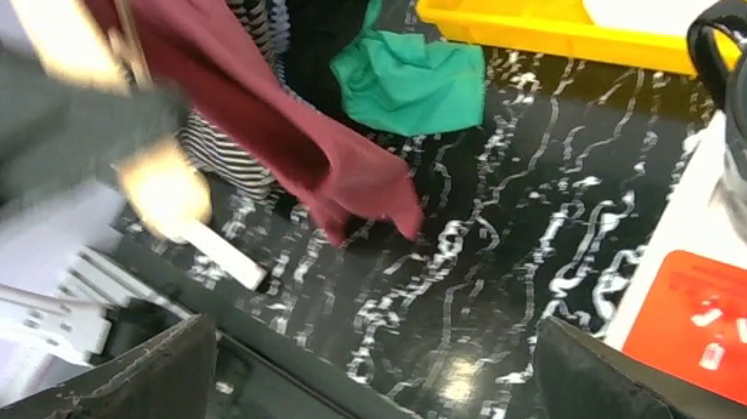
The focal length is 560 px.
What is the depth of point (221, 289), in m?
0.728
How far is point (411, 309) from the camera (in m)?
0.599
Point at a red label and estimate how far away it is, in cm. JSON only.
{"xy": [736, 322], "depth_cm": 20.2}
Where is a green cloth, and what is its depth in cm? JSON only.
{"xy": [414, 72], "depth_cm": 67.2}
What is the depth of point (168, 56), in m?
0.264
